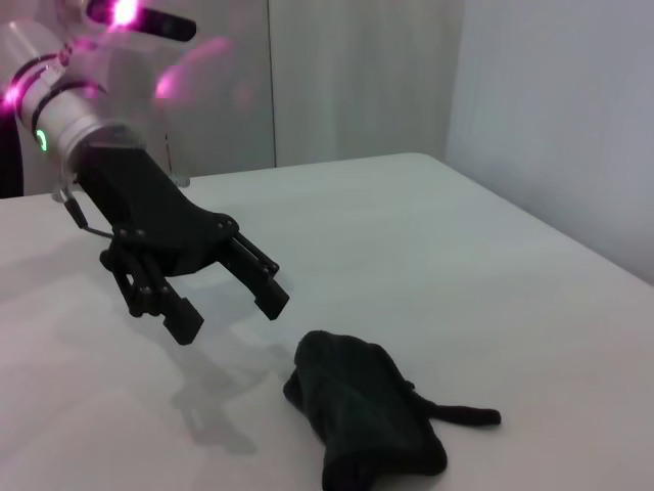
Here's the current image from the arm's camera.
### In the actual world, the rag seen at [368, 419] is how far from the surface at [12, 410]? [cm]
around 21.9 centimeters

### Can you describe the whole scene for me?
A robot arm with a black two-fingered gripper reaches in from the left over a plain white table. A dark, crumpled piece of fabric with a thin strip sticking out lies on the table near the gripper. Pale panels stand behind the table, and bright pink light glows at the upper left.

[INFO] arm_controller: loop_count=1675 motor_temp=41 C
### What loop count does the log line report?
The log line reports a loop count of 1675.

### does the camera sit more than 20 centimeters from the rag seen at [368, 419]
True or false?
true

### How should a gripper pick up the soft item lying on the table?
Pinch a fold and lift gently.

